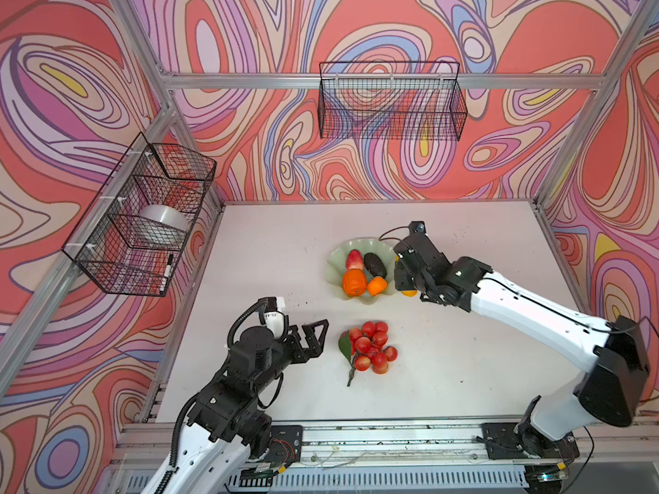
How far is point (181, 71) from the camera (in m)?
0.910
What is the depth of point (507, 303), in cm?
50.9
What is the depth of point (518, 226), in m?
1.175
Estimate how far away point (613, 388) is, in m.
0.419
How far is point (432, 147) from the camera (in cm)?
113.1
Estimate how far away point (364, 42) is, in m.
0.879
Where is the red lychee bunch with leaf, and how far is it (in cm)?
(365, 347), 82.5 cm
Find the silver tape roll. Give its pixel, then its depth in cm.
(158, 219), 75.5 cm
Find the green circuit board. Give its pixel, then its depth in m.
(250, 476), 0.721 m
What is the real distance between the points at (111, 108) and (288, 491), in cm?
91.2
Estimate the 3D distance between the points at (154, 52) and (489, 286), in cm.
97.5
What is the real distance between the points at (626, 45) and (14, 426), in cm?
147.5
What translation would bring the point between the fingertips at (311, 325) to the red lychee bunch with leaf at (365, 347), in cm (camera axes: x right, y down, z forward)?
12.5, 7.0, 5.4
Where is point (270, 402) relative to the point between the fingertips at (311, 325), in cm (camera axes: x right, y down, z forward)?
-5.6, 11.3, -13.0
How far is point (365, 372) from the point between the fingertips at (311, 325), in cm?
18.6
